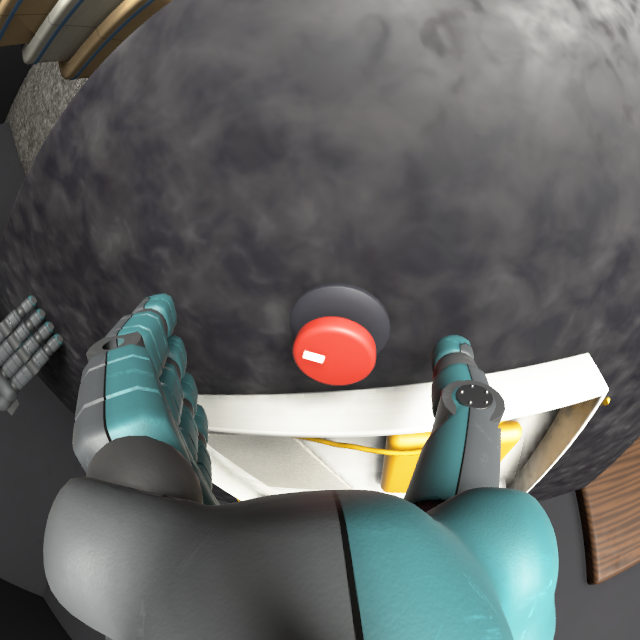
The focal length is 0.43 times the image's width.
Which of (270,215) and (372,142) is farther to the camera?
(270,215)

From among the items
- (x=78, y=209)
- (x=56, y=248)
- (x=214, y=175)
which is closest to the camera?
(x=214, y=175)

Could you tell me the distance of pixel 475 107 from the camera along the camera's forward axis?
0.331 feet

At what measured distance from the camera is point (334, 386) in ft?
0.85

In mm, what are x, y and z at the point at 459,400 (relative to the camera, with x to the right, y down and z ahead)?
(60, 35, 105)

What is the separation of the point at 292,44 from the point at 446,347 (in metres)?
0.20

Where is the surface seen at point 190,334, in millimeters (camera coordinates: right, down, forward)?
(-128, 14, 251)

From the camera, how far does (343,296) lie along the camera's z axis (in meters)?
0.18

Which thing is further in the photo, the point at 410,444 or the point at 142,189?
the point at 410,444

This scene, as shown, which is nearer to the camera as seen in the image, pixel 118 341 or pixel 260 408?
pixel 118 341

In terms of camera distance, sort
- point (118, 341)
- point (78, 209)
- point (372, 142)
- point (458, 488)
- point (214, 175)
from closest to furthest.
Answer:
point (458, 488)
point (118, 341)
point (372, 142)
point (214, 175)
point (78, 209)

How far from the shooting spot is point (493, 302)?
0.17 metres

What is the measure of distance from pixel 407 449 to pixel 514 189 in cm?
25.2

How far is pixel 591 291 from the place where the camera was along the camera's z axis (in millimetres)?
145

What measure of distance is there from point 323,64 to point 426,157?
7.8 cm

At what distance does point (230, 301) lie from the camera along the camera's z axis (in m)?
0.22

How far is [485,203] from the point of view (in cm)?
13.4

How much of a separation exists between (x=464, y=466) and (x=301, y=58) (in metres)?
0.20

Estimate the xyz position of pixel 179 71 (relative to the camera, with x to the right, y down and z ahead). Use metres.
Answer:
(-0.089, -0.157, 0.106)

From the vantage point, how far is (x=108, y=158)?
0.15 metres

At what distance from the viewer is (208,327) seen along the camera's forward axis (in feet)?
0.79

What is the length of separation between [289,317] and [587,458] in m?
0.64

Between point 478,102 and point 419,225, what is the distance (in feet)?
0.28
